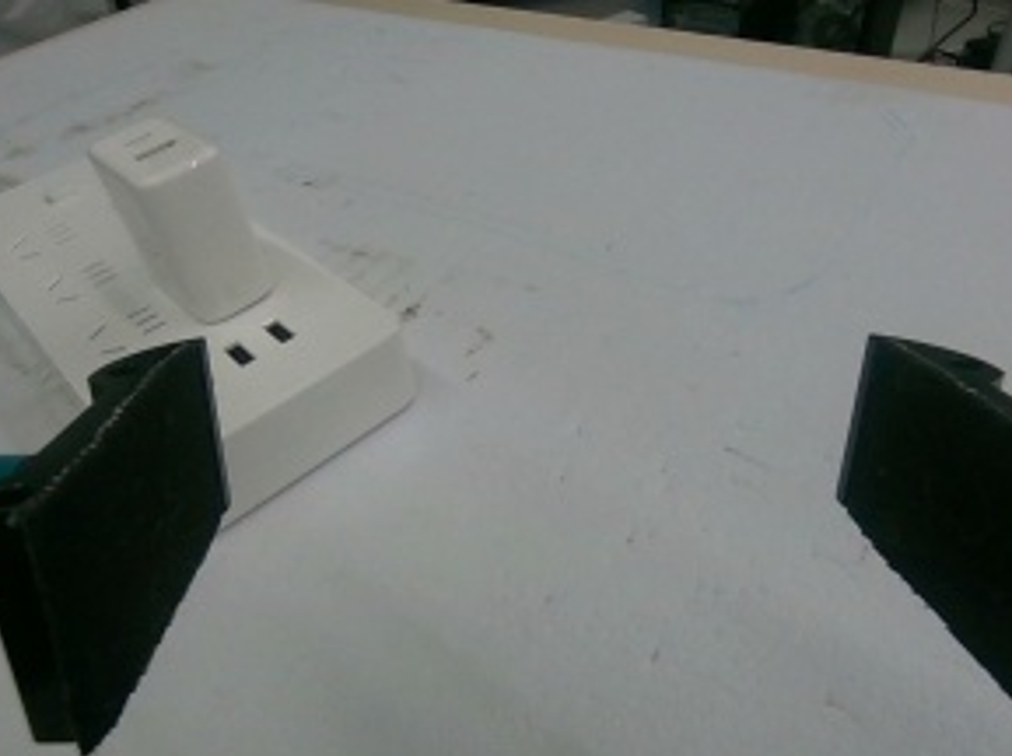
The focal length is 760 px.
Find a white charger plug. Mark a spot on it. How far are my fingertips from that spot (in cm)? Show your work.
Where the fingertips would meet: pixel (531, 463), depth: about 11.2 cm
White charger plug: pixel (159, 166), depth: about 21.0 cm
Forward = object depth - fingertip depth = 21.0 - 11.2 = 9.8 cm
Right of the fingertips: about -9.5 cm
Down from the fingertips: about -7.7 cm
Distance = sqrt(forward^2 + right^2 + down^2) = sqrt(9.8^2 + (-9.5)^2 + (-7.7)^2) = 15.7 cm
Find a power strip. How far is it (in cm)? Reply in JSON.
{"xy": [316, 376], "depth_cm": 21.5}
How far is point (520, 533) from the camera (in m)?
0.20
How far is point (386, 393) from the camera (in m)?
0.23
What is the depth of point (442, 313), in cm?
27.9
